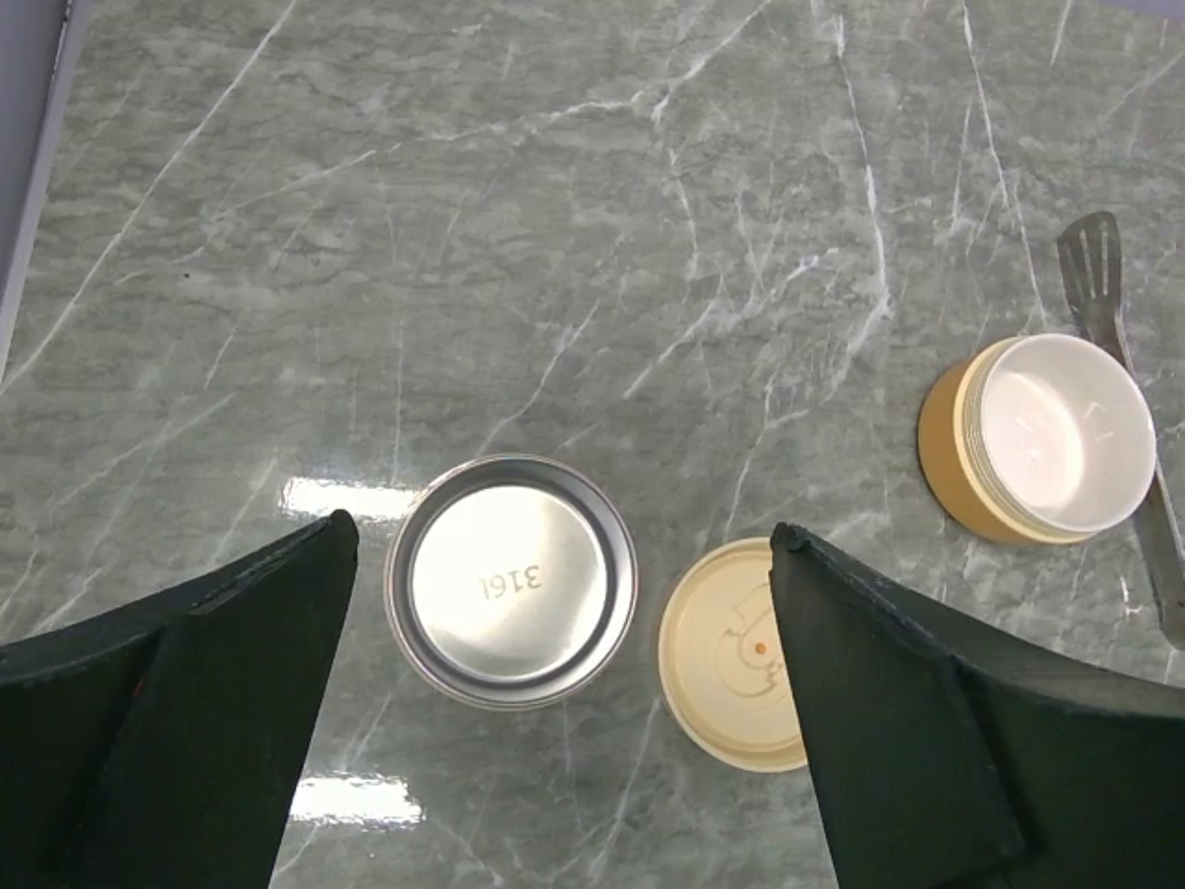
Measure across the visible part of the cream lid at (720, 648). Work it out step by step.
Actual span ≈ 10.6 cm
Opposite edges: (705, 557), (741, 769)
Span in pixels = √((741 - 705)² + (769 - 557)²) = 215 px
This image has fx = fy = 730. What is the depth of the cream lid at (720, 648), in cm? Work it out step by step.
Depth = focal length · actual span / span in pixels = 730 · 10.6 / 215 = 36.0 cm
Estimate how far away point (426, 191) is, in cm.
40.6
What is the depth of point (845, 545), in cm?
41.0
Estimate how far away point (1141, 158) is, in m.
0.505
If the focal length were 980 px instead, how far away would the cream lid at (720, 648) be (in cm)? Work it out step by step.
Depth = focal length · actual span / span in pixels = 980 · 10.6 / 215 = 48.3 cm
